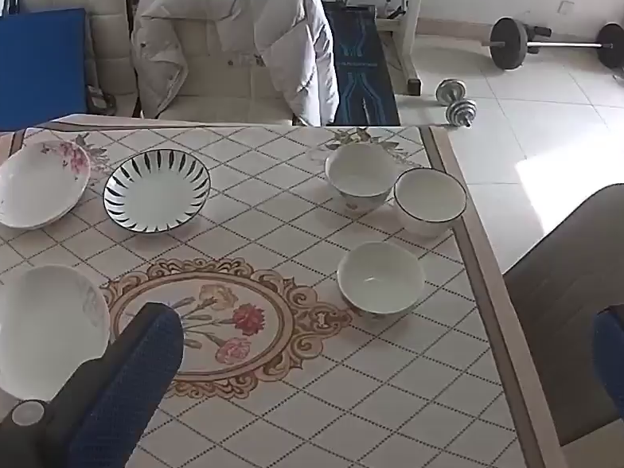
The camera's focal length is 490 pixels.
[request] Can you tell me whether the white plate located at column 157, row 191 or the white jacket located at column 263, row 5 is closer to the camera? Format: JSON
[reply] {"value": "white plate"}
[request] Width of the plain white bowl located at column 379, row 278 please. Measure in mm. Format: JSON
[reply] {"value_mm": 114}
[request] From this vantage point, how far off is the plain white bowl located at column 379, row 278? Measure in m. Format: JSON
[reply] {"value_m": 0.676}
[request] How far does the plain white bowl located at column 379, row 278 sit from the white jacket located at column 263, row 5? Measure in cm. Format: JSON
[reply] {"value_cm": 89.1}
